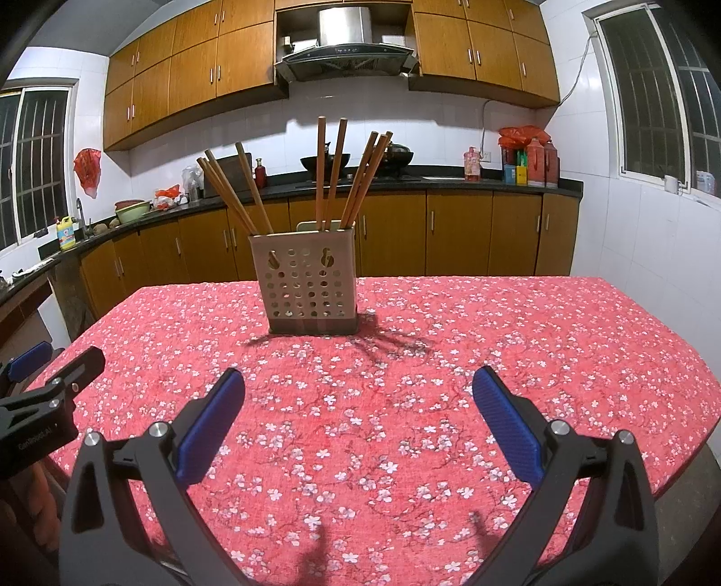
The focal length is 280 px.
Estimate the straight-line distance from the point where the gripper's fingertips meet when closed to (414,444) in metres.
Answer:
0.132

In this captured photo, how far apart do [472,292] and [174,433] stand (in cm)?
49.3

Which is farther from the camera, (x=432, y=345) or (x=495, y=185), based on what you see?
(x=495, y=185)

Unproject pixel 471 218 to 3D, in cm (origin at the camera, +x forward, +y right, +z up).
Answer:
(147.3, 64.7, 43.8)

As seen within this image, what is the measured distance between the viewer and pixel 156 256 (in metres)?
1.503

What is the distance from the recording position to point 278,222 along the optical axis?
57.52 inches

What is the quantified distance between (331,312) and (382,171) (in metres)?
1.476

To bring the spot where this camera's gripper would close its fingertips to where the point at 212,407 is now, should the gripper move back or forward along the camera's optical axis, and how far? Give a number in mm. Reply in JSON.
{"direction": "back", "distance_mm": 50}

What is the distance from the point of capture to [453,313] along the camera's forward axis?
41.4 cm

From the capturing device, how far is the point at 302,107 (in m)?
1.662

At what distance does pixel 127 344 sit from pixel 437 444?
1.605 ft

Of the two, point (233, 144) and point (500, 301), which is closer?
point (500, 301)

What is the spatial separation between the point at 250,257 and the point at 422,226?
1011 millimetres

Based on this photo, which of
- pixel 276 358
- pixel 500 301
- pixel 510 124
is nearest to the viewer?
pixel 276 358

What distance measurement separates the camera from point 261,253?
0.331m

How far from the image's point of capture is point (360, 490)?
173mm

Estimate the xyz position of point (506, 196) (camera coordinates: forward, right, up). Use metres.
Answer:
(1.413, 0.875, 0.583)

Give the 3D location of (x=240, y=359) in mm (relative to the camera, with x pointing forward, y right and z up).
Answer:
(327, -153, -85)

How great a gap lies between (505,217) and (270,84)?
1.677 m

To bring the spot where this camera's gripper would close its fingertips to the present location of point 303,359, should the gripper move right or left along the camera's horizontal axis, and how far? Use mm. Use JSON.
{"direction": "left", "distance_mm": 68}

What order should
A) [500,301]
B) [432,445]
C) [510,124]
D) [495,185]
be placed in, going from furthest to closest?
[510,124] > [495,185] > [500,301] > [432,445]

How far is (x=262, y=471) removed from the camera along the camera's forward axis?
0.612 ft

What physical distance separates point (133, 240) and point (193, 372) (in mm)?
1754

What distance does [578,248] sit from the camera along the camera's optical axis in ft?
4.918

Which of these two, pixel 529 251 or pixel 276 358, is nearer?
pixel 276 358

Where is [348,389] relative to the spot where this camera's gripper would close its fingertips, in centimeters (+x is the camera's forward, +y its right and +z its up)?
(14.9, -1.3, -6.3)

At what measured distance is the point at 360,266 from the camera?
1.587 meters
